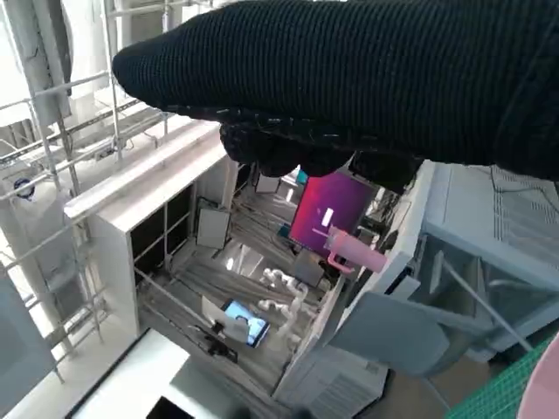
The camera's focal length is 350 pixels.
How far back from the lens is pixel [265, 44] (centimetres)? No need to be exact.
Somewhere near 7 centimetres.
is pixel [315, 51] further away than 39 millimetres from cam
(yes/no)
yes
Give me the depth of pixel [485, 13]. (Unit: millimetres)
Pixel [485, 13] sits about 58 millimetres away.
